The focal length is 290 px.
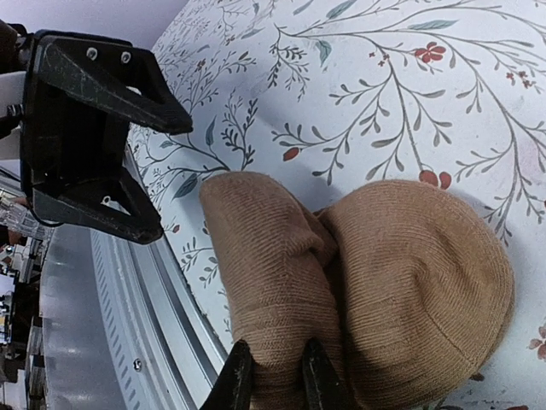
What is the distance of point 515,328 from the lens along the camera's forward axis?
65 millimetres

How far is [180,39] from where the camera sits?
396 millimetres

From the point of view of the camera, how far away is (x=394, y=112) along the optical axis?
4.75 inches

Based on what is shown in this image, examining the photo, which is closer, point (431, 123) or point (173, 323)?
point (431, 123)

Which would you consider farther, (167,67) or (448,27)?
(167,67)

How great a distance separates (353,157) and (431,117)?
40 mm

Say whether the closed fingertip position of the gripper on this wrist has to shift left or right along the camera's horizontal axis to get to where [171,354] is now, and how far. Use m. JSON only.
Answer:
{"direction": "left", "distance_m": 0.068}

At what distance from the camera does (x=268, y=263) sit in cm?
8.6

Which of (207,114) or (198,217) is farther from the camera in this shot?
(207,114)

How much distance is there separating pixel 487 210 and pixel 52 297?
0.675m

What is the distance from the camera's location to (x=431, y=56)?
0.115 m

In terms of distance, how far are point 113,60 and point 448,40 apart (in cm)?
16.7

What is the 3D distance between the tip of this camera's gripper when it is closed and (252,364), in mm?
20

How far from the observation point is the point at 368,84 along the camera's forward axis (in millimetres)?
135

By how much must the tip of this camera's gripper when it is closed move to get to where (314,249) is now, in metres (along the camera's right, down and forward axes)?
(0.012, -0.037, 0.003)

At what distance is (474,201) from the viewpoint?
0.287 ft

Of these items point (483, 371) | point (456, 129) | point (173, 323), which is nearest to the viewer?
point (483, 371)

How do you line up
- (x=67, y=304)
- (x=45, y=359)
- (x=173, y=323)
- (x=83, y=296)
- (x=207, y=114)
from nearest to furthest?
(x=173, y=323) → (x=207, y=114) → (x=83, y=296) → (x=67, y=304) → (x=45, y=359)

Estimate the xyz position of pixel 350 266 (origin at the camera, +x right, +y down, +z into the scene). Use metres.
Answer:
(0.026, 0.021, 0.095)

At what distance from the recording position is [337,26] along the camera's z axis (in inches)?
6.53

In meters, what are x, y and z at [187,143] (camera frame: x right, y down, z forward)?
(-0.074, -0.050, 0.236)

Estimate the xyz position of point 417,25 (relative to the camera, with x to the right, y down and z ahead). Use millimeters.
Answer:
(78, -97, 125)

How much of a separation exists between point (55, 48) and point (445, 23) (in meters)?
0.188

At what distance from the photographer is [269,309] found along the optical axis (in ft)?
0.265

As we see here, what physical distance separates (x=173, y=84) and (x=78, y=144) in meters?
0.216

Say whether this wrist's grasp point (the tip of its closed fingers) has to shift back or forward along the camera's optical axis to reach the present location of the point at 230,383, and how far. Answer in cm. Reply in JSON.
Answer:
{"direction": "back", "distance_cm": 2.7}

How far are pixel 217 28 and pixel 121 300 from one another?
0.315m
